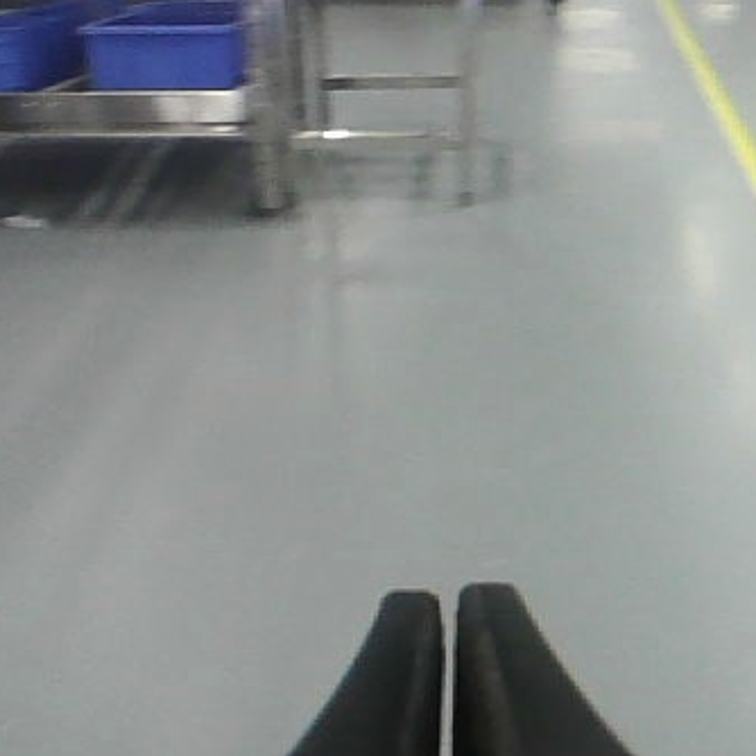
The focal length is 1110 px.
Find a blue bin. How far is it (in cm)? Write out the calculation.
Pixel: (164, 46)
Edge pixels: (87, 45), (243, 45)
Size in the image = 243 - 87 = 156 px
Real size ≈ 35.3 cm
Depth = focal length · real size / size in the image = 1110 · 35.3 / 156 = 251.2 cm
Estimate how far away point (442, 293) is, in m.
2.483
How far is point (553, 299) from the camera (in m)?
2.438
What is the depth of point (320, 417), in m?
2.035
